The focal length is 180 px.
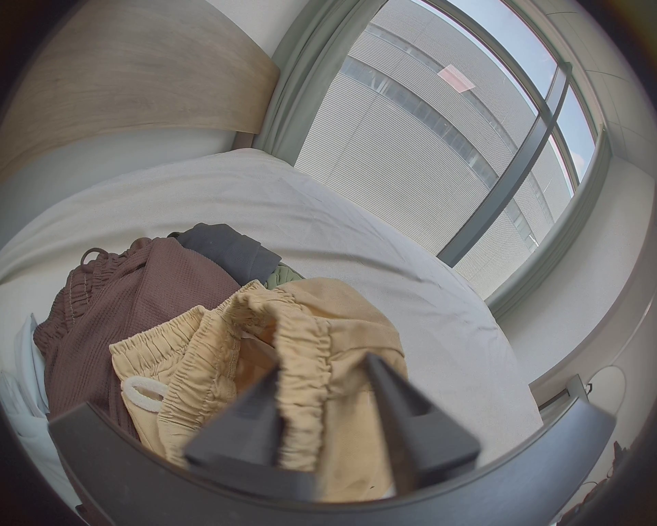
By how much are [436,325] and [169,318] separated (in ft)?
1.815

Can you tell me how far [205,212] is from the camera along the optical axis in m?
0.295

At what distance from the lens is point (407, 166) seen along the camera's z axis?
0.996m

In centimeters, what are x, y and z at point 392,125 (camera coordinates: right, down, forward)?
(38.8, -83.2, 86.6)

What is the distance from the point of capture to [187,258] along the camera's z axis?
15.4cm

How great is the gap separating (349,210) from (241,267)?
68.9 cm

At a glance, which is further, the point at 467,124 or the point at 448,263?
the point at 448,263

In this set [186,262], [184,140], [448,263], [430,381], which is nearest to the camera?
[186,262]

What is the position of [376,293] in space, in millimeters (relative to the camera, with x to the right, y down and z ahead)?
(111, 69, 397)

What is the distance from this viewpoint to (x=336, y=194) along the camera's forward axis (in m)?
0.952

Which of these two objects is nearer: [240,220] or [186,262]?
[186,262]

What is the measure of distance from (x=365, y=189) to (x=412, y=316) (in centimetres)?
92.8

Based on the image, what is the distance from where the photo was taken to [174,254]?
0.145m

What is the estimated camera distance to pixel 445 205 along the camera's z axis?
1.121 m

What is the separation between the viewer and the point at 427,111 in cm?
78.9

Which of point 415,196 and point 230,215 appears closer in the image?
point 230,215

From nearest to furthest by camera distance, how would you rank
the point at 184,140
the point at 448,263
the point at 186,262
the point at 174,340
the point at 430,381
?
the point at 174,340 → the point at 186,262 → the point at 430,381 → the point at 184,140 → the point at 448,263

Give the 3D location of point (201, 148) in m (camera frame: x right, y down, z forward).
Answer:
(-0.517, -0.467, 0.549)

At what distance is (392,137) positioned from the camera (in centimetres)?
90.6

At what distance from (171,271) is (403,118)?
1.278m

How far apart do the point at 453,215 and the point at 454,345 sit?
3.713 feet

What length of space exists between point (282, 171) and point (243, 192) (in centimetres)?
40.1

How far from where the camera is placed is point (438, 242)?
129.1 cm
